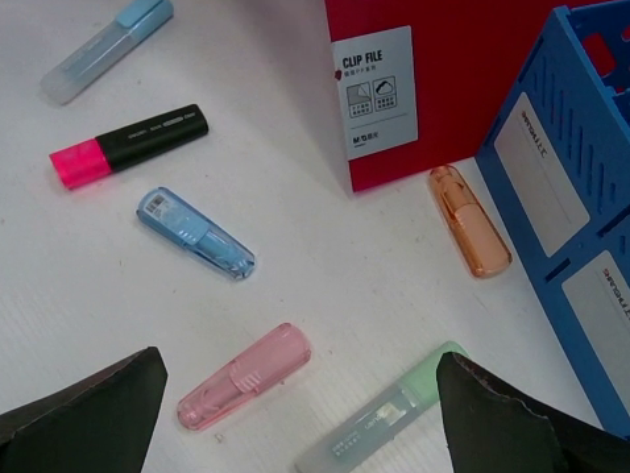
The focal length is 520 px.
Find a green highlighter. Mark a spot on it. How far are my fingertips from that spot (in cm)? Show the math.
Where the fingertips would meet: pixel (299, 364), depth: about 14.9 cm
Green highlighter: pixel (343, 449), depth: about 29.3 cm
Ahead = object depth - fingertip depth = 29.3 - 14.9 = 14.4 cm
Right of the fingertips: about 1.8 cm
Down from the fingertips: about 6.5 cm
Straight-line distance = sqrt(ahead^2 + right^2 + down^2) = sqrt(14.4^2 + 1.8^2 + 6.5^2) = 15.9 cm
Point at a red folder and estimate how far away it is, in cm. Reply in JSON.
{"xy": [475, 32], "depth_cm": 32.2}
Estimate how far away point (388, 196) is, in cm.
35.7
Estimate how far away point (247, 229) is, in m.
0.343
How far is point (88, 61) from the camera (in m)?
0.370
